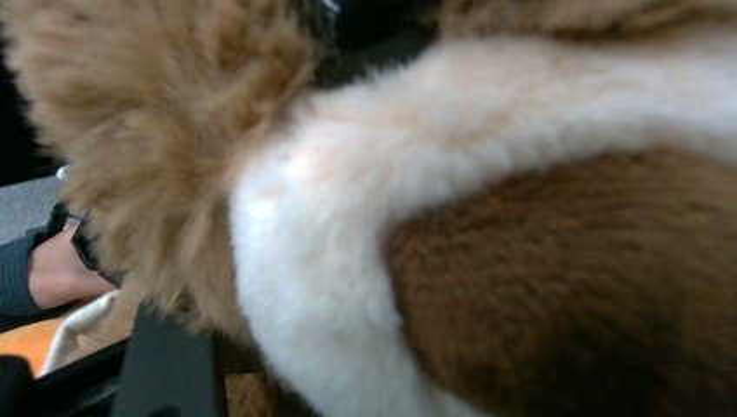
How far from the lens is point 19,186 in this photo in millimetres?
1369

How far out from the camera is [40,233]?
34.3cm

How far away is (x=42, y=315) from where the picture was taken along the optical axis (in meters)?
0.337

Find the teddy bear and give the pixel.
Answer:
[487,242]

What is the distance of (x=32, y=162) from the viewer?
1.094 metres

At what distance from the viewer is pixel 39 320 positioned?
0.335 metres

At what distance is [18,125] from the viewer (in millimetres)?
1008

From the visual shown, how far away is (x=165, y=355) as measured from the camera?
0.224 feet

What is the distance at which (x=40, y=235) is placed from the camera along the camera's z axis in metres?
0.341
